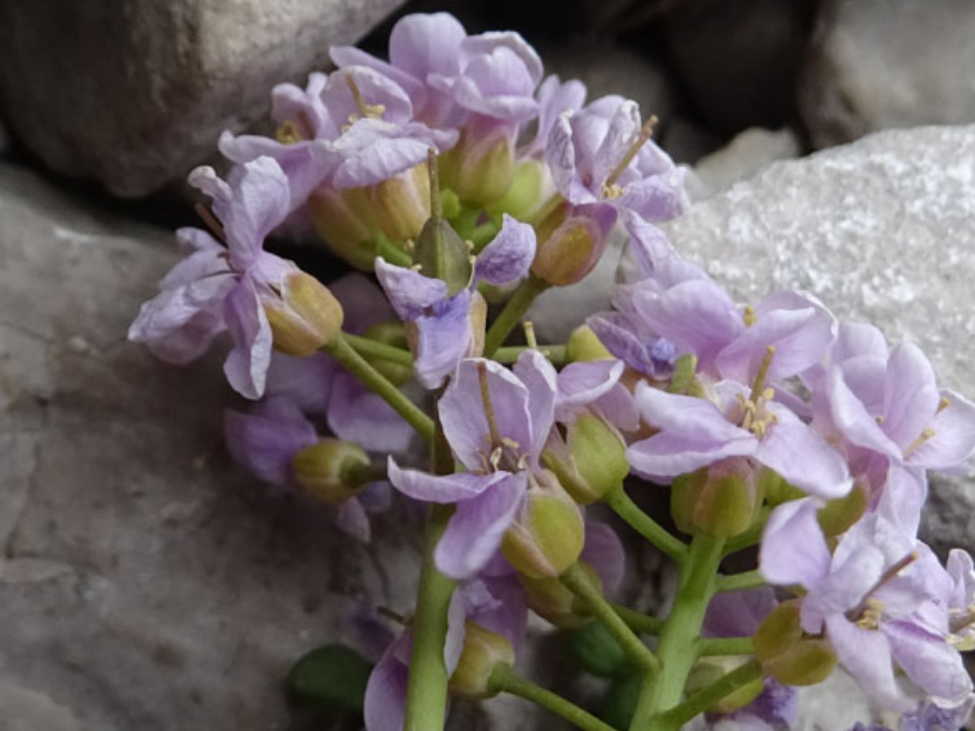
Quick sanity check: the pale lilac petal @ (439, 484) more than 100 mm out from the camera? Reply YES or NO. YES.
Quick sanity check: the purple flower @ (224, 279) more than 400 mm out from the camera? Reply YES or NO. NO.
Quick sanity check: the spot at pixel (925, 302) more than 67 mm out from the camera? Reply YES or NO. YES.
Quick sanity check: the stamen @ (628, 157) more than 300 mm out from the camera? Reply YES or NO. NO.
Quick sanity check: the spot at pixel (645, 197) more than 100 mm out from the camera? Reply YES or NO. YES.
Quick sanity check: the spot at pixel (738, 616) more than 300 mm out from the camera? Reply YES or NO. NO.
